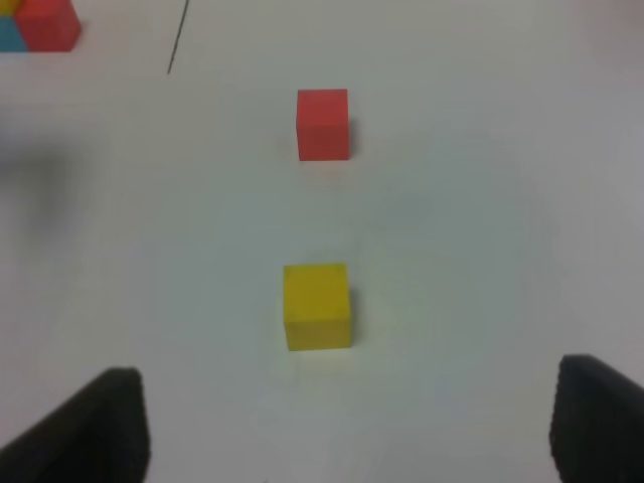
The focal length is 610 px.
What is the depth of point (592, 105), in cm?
52.9
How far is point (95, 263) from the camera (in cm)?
44.3
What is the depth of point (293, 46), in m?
0.596
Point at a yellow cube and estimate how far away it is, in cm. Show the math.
Location: (317, 307)
Edges: (315, 265), (319, 349)
Span in pixels = √((319 − 315)² + (349 − 265)²) = 84 px
True span ≈ 5.4 cm
Distance from the camera = focal length × true span ÷ span in pixels = 610 × 5.4 ÷ 84 = 39.2 cm
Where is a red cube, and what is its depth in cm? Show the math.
Location: (322, 123)
Edges: (323, 90), (323, 160)
Span in pixels = 160 − 90 = 70 px
True span ≈ 5.5 cm
Distance from the camera = focal length × true span ÷ span in pixels = 610 × 5.5 ÷ 70 = 47.9 cm
